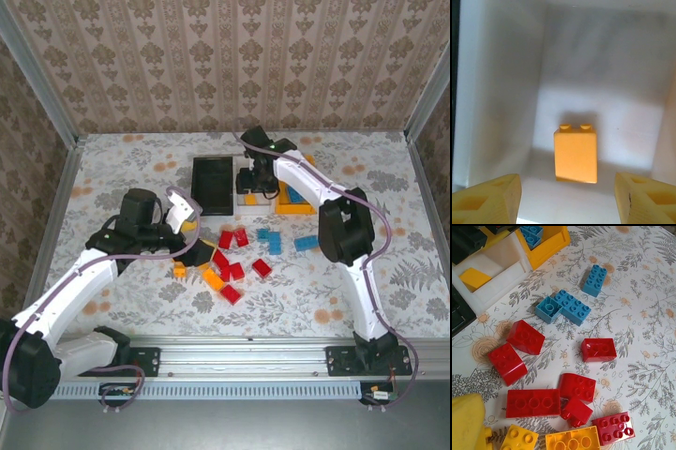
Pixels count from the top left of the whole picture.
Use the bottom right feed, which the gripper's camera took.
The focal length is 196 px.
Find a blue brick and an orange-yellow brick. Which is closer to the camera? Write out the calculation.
Blue brick: at (532, 231), depth ≈ 38.2 cm
Orange-yellow brick: at (572, 441), depth ≈ 23.2 cm
Depths: 23.2 < 38.2
Closer to the camera: orange-yellow brick
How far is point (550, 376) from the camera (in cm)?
28.1
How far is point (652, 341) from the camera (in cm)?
36.3
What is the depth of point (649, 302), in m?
0.413
